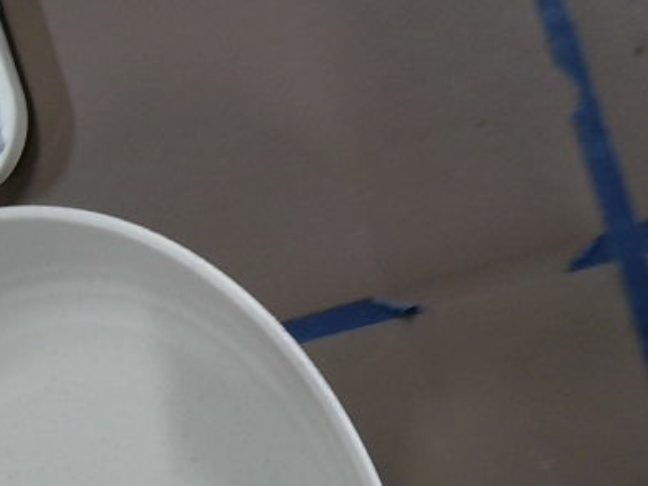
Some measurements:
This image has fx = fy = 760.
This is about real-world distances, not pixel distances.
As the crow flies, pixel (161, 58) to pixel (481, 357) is 181 mm.
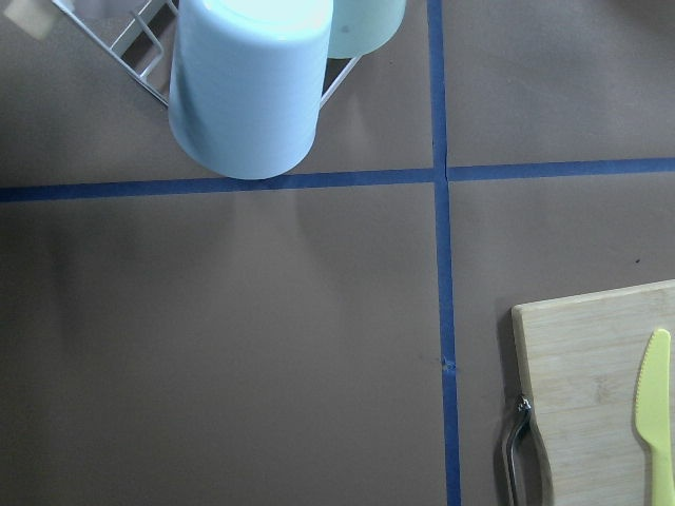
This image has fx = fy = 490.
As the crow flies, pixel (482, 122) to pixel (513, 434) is 218 mm.
